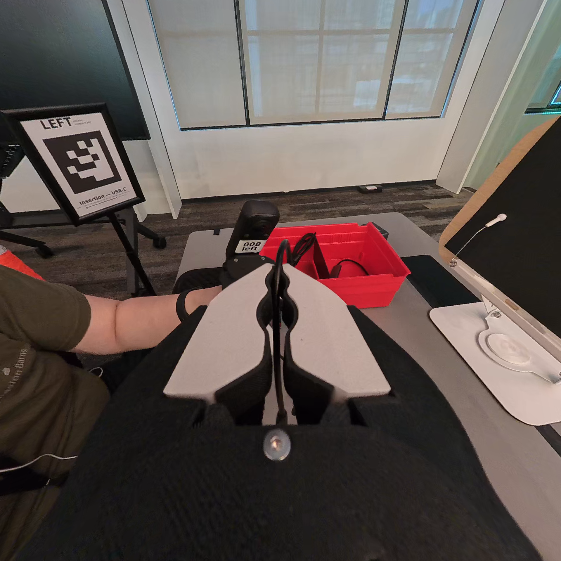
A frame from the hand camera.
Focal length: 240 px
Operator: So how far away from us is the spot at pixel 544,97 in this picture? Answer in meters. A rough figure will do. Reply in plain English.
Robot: The distance between the lens and the spot at pixel 544,97 is 2.80 m.
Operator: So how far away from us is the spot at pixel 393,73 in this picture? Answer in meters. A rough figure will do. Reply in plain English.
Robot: The distance between the lens and the spot at pixel 393,73 is 2.45 m.
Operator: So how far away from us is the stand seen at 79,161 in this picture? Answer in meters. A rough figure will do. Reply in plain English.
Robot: The distance between the lens and the stand seen at 79,161 is 0.72 m.
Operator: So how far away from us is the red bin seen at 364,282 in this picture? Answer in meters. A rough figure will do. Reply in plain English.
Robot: The distance between the lens and the red bin seen at 364,282 is 0.44 m.
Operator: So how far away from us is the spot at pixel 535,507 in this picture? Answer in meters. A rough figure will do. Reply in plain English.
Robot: The distance between the lens and the spot at pixel 535,507 is 0.27 m.
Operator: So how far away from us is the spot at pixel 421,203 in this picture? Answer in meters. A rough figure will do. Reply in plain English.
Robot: The distance between the lens and the spot at pixel 421,203 is 2.70 m.
